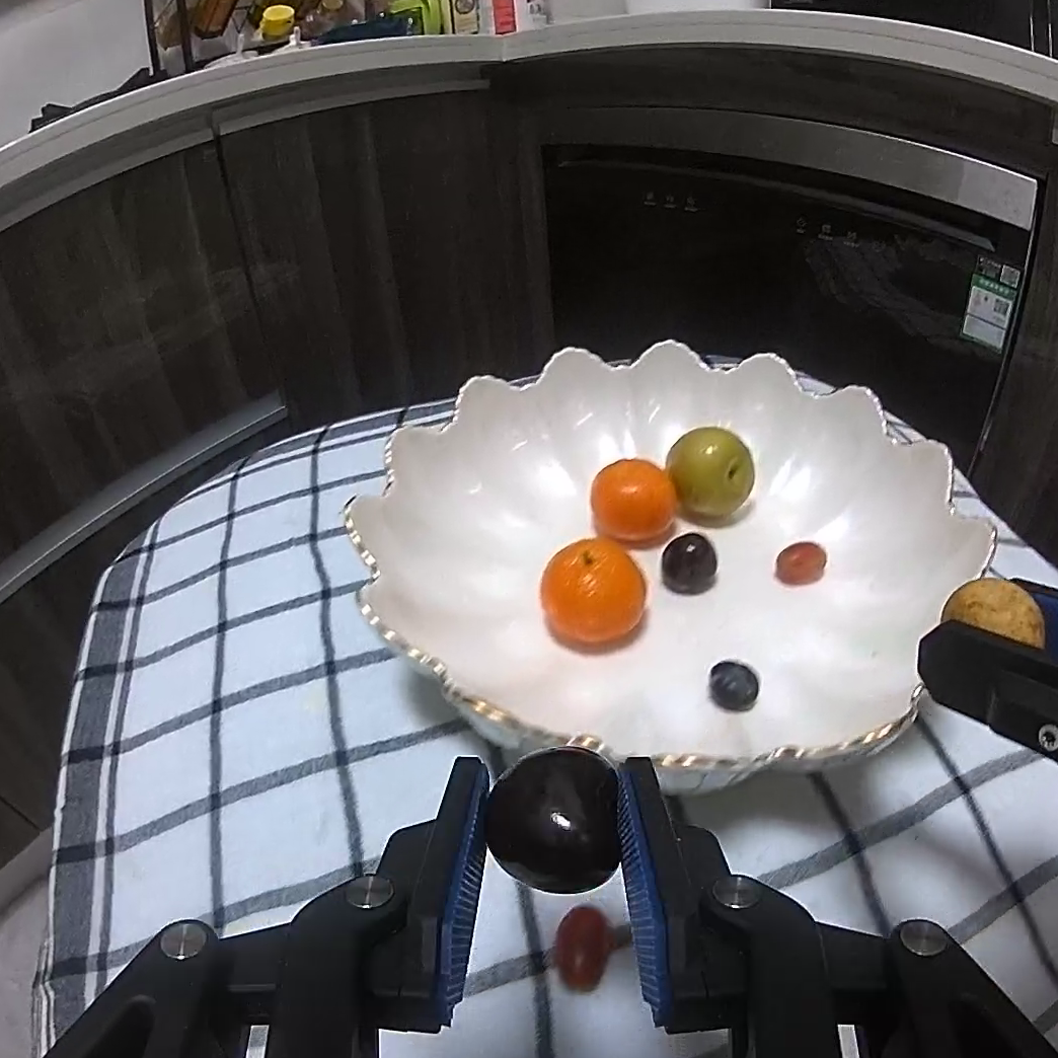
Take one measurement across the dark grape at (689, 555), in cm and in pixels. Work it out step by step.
Real size ≈ 2.9 cm
Opposite edges: (689, 533), (689, 595)
Apparent size = 595 - 533 = 62 px
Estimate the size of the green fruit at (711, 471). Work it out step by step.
Real size ≈ 5.2 cm
Opposite edges: (696, 427), (729, 521)
Apparent size = sqrt((729 - 696)^2 + (521 - 427)^2) = 100 px
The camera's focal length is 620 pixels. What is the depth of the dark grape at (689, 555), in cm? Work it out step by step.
Depth = focal length * real size / apparent size = 620 * 2.9 / 62 = 29.0 cm
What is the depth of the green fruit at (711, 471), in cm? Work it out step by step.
Depth = focal length * real size / apparent size = 620 * 5.2 / 100 = 32.2 cm
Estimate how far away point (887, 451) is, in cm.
28.7
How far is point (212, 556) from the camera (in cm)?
34.3
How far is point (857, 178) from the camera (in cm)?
41.6
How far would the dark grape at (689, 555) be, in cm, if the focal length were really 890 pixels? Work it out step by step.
Depth = focal length * real size / apparent size = 890 * 2.9 / 62 = 41.6 cm
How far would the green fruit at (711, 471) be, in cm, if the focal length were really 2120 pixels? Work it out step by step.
Depth = focal length * real size / apparent size = 2120 * 5.2 / 100 = 110.2 cm
